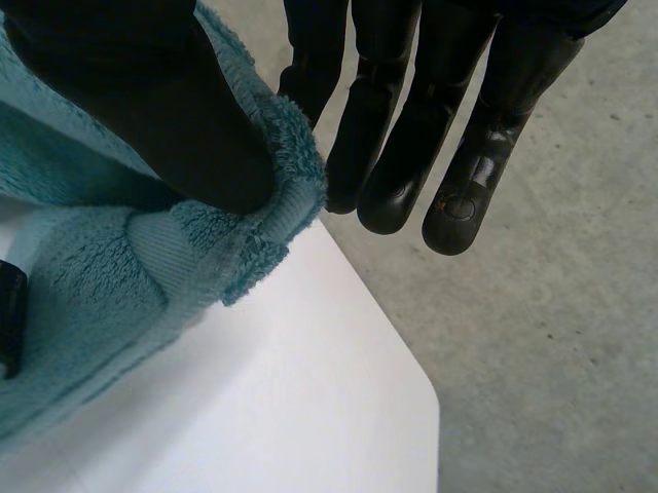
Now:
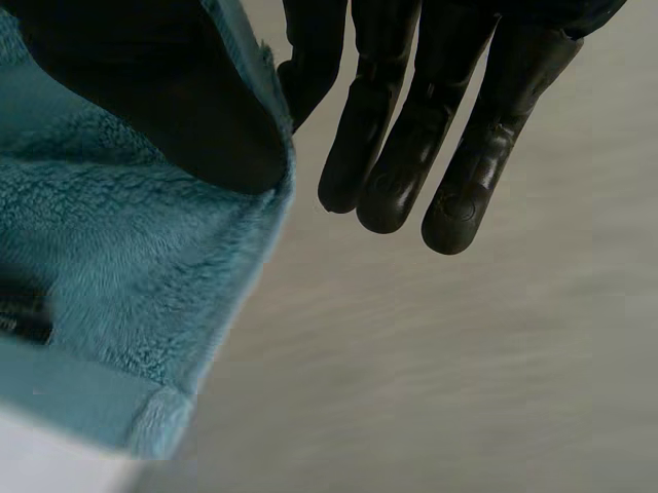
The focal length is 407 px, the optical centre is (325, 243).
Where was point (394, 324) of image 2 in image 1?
out of view
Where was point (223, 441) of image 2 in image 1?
[507, 427]
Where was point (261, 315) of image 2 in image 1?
[519, 297]
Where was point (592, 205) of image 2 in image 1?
out of view
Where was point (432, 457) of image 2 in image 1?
out of view
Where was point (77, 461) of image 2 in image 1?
[416, 436]
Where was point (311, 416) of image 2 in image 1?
[594, 390]
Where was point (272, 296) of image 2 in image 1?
[526, 277]
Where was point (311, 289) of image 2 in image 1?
[563, 261]
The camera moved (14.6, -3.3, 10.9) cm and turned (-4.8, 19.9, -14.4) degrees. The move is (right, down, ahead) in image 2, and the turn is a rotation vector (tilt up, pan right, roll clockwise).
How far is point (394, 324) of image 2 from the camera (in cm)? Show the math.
Match in image 1: out of view, so can't triangulate
Estimated depth ≈ 61.1 cm
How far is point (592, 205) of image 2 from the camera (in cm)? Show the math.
Match in image 1: out of view, so can't triangulate
Estimated depth ≈ 56.3 cm
